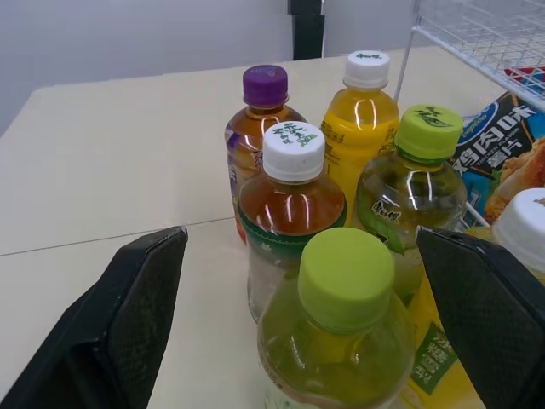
Operator: For my lab report, what is the width of the lime-green cap at (347, 264)? [mm] No need to be exact.
Robot: 29
Operator: depth of the green-tea bottle at (335, 341)
[mm] No need to be exact.
Robot: 113
